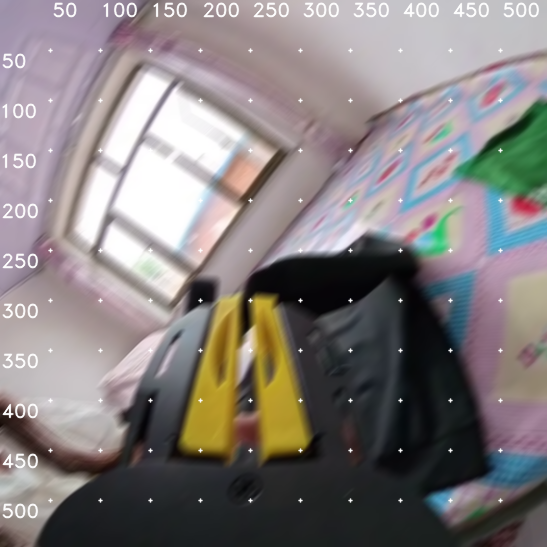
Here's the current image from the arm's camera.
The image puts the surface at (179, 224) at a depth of 3.42 metres.
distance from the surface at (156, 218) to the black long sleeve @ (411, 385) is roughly 3.76 metres
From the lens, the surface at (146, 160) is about 3.07 metres away.
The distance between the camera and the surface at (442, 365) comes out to 0.39 metres.
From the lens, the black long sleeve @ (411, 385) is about 0.42 metres away.
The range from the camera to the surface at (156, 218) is 3.39 metres.
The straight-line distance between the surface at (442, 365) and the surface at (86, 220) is 4.68 metres.
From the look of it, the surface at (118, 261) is 3.62 metres from the camera.
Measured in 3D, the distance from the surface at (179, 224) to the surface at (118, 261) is 1.34 metres.
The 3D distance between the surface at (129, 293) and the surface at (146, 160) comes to 2.12 metres.
